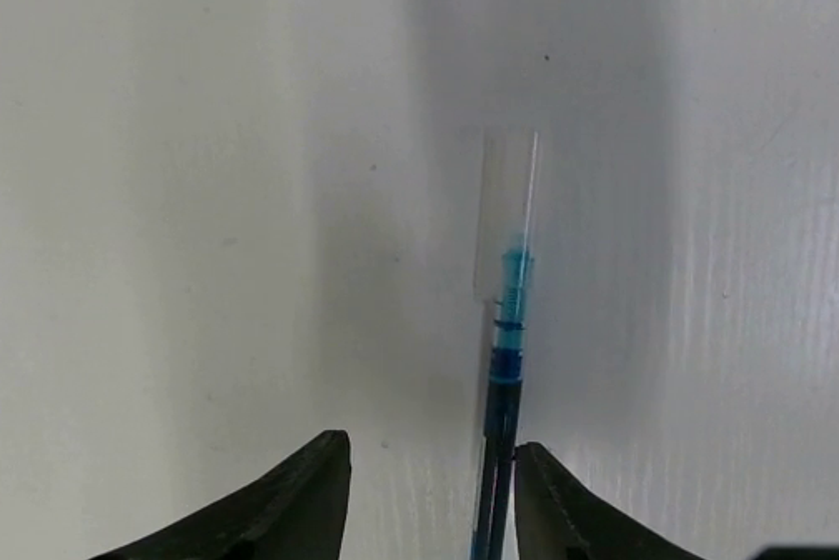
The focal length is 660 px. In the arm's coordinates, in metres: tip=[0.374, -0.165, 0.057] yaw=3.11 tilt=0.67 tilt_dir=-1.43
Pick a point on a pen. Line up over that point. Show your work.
Pen: at (511, 152)
Spot straight below the gripper: (454, 404)
Error right in the image ≈ 0.015 m
Error up in the image ≈ 0.070 m
Image right, in the arm's axes = (cos(yaw), sin(yaw)) = (cos(3.11), sin(3.11)) = (-1.000, 0.032)
Image up, in the arm's axes = (-sin(yaw), cos(yaw)) = (-0.032, -1.000)
Move = error right × image right + error up × image up = 0.015 × (-1.000, 0.032) + 0.070 × (-0.032, -1.000) = (-0.017, -0.070) m
Goal = tip + move = (0.374, -0.165) + (-0.017, -0.070) = (0.357, -0.235) m
Length of the move = √((-0.017)² + (-0.070)²) = 0.072 m
Lined up before moving (within 0.02 m)? 0.072 ≥ 0.02, so no
